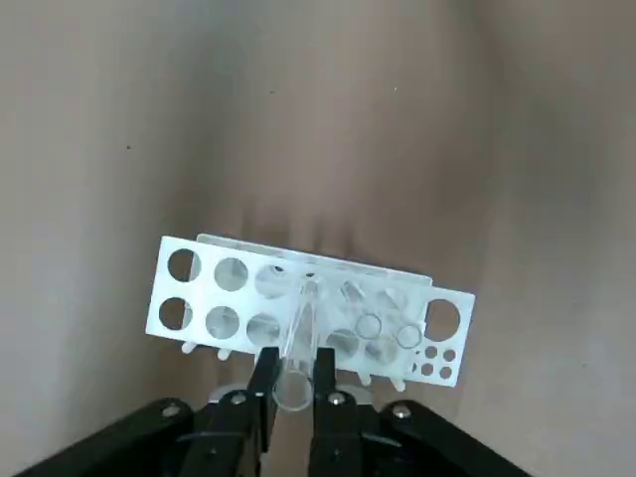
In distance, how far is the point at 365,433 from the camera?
0.324 feet

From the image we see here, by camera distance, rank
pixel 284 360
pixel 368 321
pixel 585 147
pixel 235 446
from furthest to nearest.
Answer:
pixel 585 147 > pixel 368 321 > pixel 284 360 > pixel 235 446

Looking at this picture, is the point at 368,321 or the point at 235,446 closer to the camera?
the point at 235,446

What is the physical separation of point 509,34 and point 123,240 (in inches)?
16.14

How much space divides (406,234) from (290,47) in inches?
8.02

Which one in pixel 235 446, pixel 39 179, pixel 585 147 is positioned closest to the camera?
pixel 235 446

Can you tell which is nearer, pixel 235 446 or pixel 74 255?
pixel 235 446

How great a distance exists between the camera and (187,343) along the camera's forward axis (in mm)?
287

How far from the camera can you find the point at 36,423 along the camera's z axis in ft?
1.168

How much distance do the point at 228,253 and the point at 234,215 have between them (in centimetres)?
10.2

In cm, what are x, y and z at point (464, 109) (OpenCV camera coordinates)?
(13.7, -12.7, 36.3)

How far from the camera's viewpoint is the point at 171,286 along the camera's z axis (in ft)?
0.853

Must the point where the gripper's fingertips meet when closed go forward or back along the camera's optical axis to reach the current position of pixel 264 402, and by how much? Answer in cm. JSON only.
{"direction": "back", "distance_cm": 3.7}

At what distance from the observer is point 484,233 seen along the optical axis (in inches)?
14.51

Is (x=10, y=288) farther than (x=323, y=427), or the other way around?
(x=10, y=288)

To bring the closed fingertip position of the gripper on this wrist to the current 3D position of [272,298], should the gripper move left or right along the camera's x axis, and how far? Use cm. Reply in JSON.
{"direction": "left", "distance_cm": 2.4}

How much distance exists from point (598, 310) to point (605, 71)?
233 mm

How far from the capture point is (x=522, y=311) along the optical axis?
0.374 metres

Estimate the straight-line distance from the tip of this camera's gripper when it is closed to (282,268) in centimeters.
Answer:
11.8

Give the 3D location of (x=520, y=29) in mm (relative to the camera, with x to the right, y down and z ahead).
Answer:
(190, -204, 363)

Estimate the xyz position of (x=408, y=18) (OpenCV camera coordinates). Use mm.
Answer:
(83, -211, 357)

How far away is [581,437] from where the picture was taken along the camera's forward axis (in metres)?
0.384

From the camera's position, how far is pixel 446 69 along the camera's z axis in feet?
1.183

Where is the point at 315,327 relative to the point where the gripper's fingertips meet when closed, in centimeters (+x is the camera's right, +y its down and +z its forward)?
(0.5, 0.3, 9.3)

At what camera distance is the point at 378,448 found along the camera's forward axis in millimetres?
100

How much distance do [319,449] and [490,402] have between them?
359 millimetres

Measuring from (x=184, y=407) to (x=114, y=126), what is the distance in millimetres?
320
